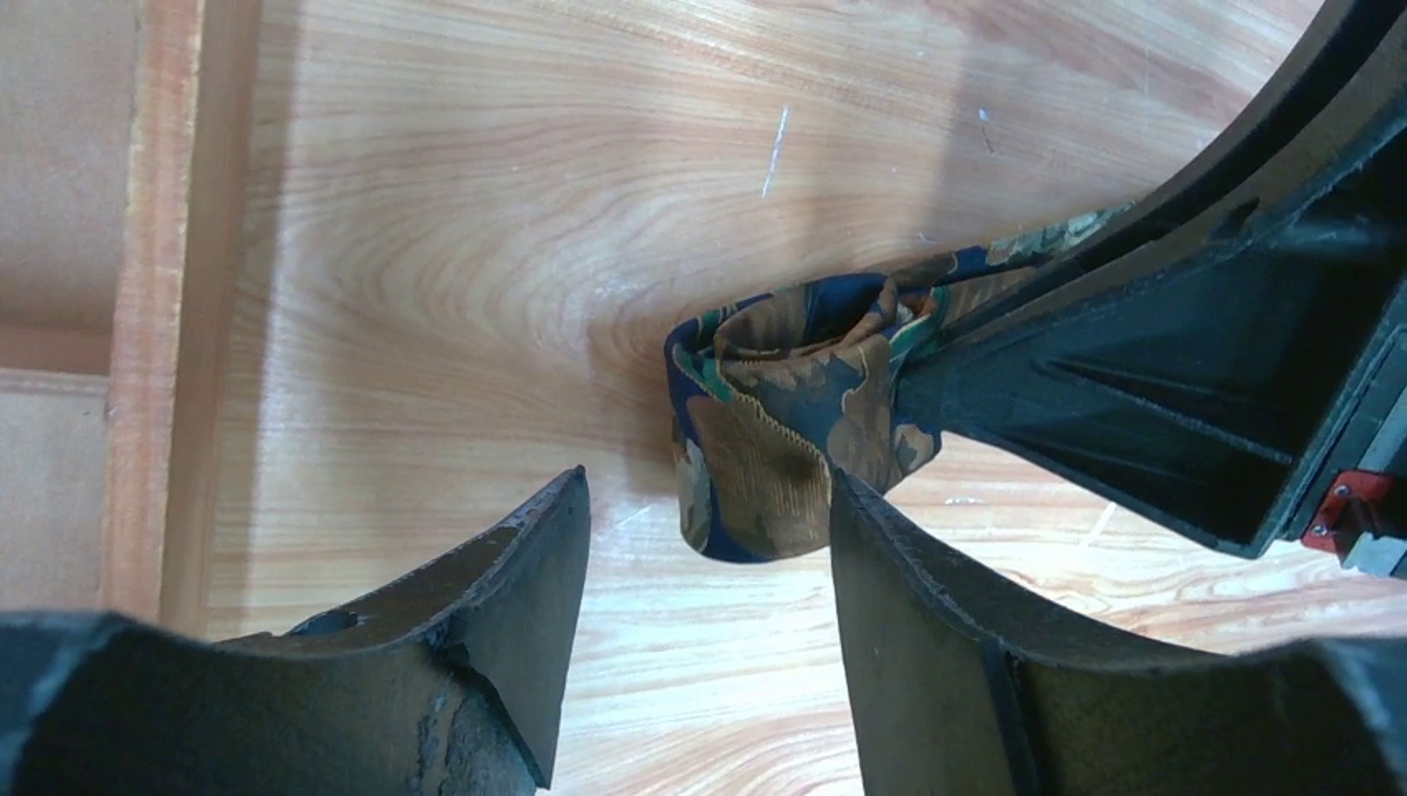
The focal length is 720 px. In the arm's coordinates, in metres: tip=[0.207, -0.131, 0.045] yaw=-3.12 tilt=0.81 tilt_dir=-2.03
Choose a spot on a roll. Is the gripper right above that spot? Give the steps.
Roll: pixel (780, 413)
Going straight down, the gripper lands at: (693, 478)
Gap right in the image ≈ 0.015 m
Gap up in the image ≈ 0.016 m
Image right, in the arm's axes = (cos(yaw), sin(yaw)) = (cos(-3.12), sin(-3.12)) = (-1.000, -0.022)
Image up, in the arm's axes = (-sin(yaw), cos(yaw)) = (0.022, -1.000)
Move = gap right * image right + gap up * image up = 0.015 * (-1.000, -0.022) + 0.016 * (0.022, -1.000) = (-0.015, -0.016) m
New position = tip + move = (0.207, -0.131) + (-0.015, -0.016) = (0.192, -0.147) m
Length of the move = sqrt((-0.015)^2 + (-0.016)^2) = 0.022 m
Lined up (within 0.02 m)? 0.022 >= 0.02, so no
